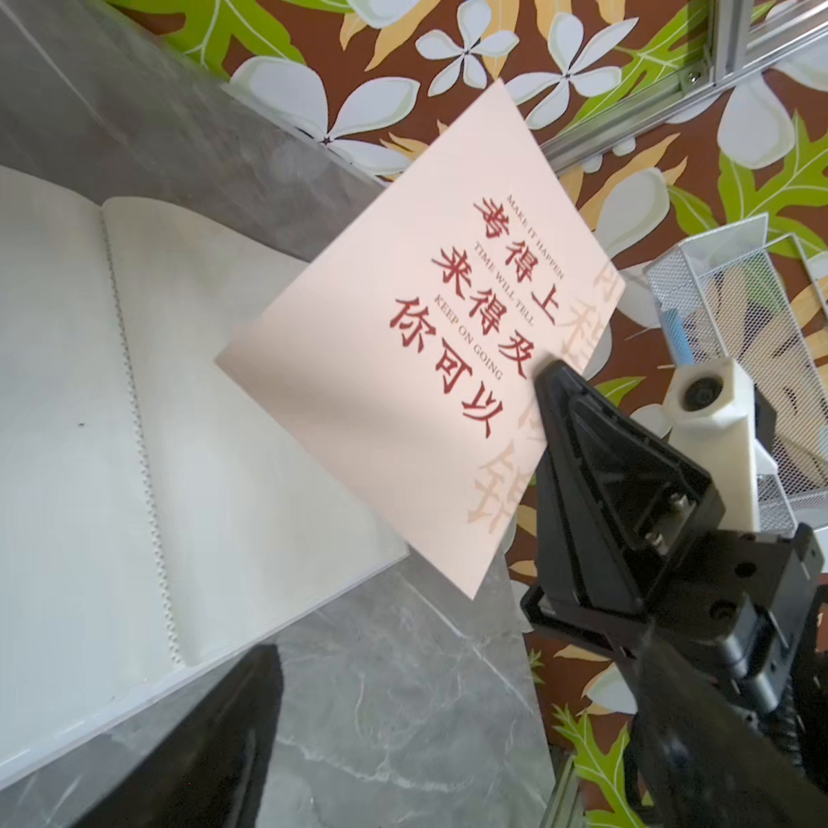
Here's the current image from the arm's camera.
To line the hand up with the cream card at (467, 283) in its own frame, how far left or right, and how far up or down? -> right: 0.3 cm, up: 5.4 cm
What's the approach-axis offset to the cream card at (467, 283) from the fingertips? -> 9.1 cm
